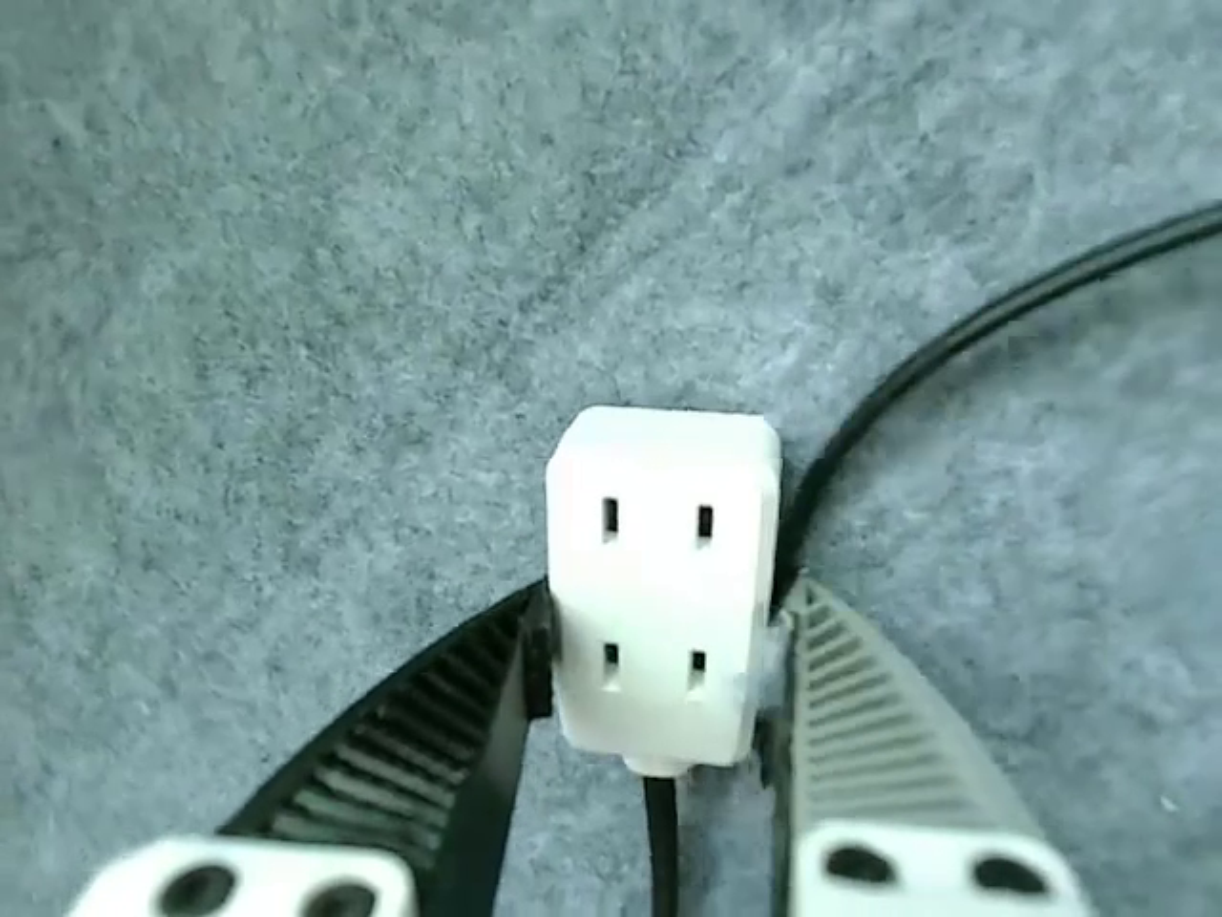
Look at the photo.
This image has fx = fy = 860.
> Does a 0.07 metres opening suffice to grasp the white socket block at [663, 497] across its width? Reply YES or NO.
YES.
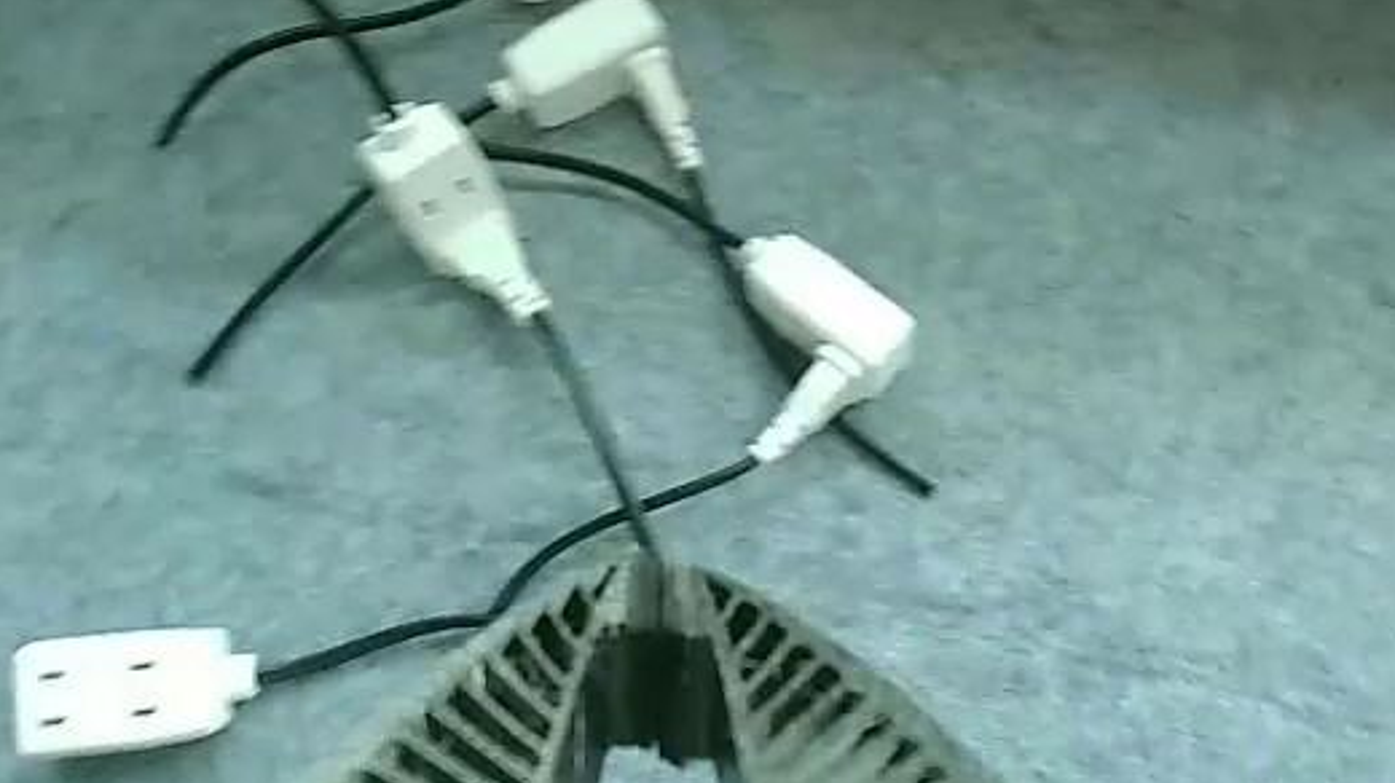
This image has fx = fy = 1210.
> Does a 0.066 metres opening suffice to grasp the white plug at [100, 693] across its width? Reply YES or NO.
YES.
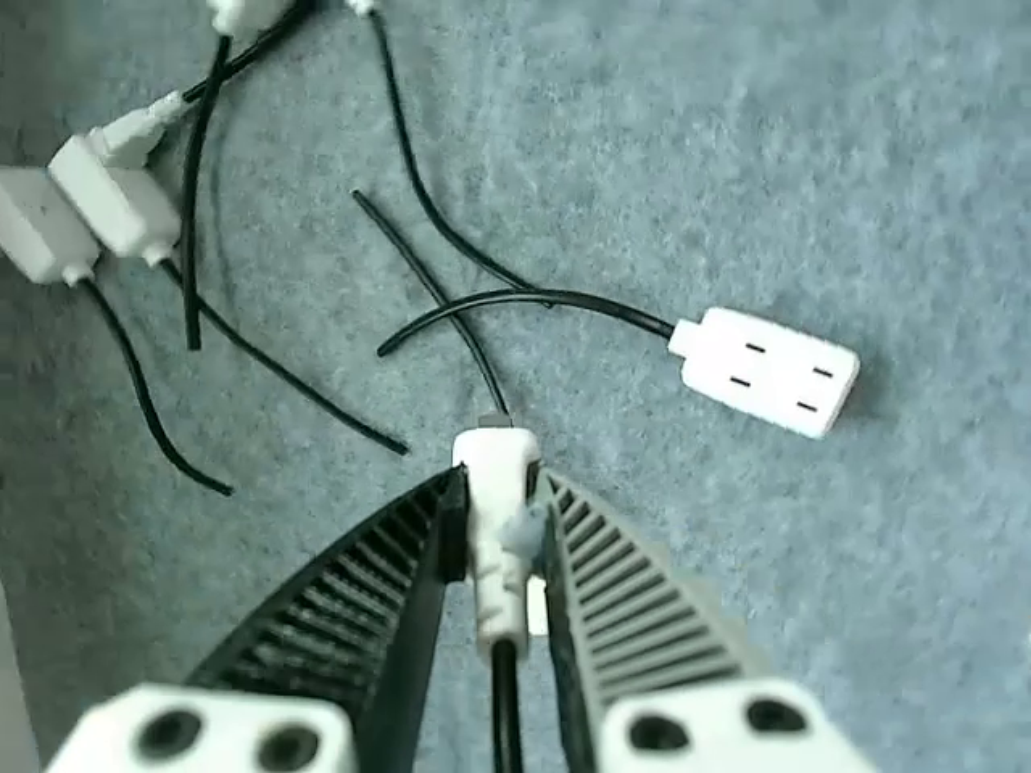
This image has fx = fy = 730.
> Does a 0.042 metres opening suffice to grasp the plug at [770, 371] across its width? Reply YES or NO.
YES.
